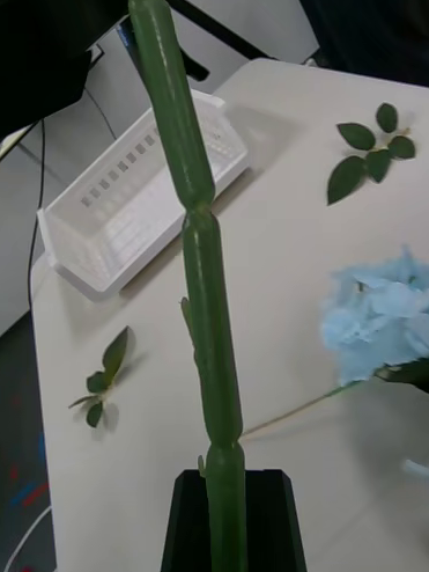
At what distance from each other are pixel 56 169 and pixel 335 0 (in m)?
1.639

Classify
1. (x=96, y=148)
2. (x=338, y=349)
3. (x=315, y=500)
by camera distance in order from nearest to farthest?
(x=338, y=349) → (x=315, y=500) → (x=96, y=148)

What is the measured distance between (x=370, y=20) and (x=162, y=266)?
2.745 feet

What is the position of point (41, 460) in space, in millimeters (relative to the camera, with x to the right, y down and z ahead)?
(-685, 686, 1847)

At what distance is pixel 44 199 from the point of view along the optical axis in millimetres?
2345

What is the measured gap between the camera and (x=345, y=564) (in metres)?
0.348

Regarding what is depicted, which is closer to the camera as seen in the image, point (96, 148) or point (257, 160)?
point (257, 160)

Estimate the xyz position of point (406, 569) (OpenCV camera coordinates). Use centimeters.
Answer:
(13.4, 19.7, 32.4)

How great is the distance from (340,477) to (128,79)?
85.72 inches

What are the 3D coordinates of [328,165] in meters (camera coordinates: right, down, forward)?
(0.162, -0.171, 0.629)

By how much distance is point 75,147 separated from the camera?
2237 mm

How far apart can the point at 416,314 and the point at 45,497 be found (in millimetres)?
1759

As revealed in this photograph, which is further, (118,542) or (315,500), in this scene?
(118,542)

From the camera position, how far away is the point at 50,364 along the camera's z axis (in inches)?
30.14

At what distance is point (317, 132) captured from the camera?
69.2cm

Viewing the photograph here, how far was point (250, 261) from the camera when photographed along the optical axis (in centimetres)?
61.1

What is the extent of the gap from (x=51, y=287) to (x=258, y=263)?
51.7cm

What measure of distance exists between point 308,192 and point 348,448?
1.156 ft

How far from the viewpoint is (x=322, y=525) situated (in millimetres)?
373

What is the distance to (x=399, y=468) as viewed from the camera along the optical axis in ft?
1.185

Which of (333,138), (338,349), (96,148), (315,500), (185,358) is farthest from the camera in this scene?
(96,148)

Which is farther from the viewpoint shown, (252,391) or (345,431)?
(252,391)

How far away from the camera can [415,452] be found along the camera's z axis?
360 mm
